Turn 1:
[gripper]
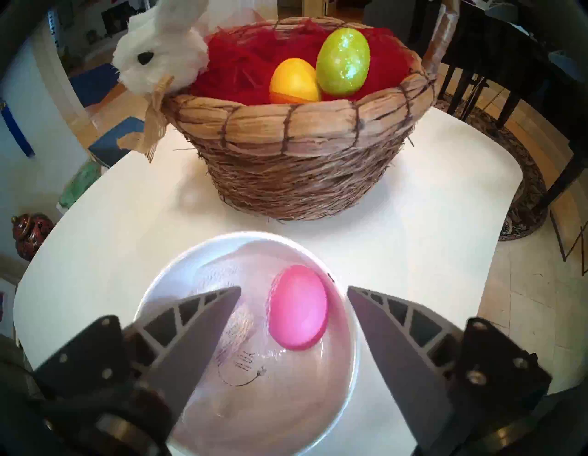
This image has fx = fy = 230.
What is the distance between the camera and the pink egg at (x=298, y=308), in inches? About 5.1 inches
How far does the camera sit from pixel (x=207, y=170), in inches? About 10.4 inches
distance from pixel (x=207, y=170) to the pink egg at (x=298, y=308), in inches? About 8.3 inches
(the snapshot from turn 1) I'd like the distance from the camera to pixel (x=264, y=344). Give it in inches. About 6.0 inches
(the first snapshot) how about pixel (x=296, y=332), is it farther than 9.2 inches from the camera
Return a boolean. False
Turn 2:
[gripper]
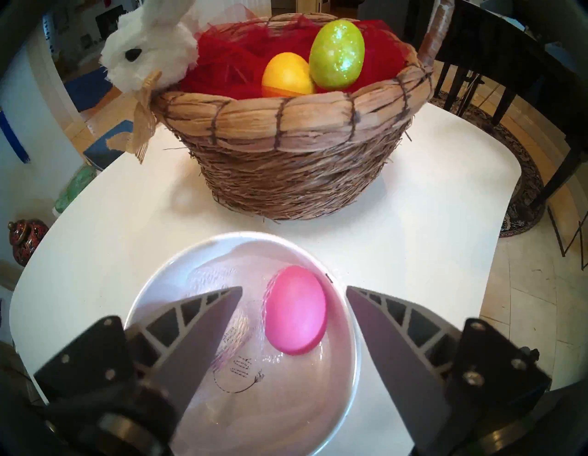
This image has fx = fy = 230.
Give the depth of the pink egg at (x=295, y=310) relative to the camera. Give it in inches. About 4.8 inches
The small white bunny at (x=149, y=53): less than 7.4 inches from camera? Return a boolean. True
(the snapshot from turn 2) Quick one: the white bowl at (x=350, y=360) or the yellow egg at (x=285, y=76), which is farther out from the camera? The yellow egg
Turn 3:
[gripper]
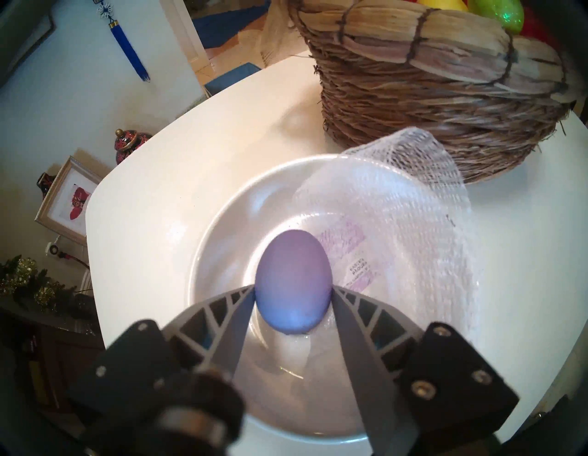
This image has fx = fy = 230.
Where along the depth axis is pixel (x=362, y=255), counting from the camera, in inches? About 5.4 inches
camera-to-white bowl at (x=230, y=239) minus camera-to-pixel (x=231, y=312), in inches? About 1.5 inches
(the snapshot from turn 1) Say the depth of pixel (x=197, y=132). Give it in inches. About 5.0 inches
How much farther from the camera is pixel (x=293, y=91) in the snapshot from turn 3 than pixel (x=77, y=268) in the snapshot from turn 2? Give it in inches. 2.5 inches
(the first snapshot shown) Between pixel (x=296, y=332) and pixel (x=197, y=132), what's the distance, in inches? About 5.2 inches
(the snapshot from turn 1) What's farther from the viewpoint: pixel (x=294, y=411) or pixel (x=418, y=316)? Pixel (x=294, y=411)
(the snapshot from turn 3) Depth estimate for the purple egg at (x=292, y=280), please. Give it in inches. About 4.4 inches
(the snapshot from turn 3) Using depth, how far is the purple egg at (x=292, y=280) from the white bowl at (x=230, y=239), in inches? About 1.8 inches
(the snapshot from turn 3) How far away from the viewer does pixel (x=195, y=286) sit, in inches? About 4.2 inches
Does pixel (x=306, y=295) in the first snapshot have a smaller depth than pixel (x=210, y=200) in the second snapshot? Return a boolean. True
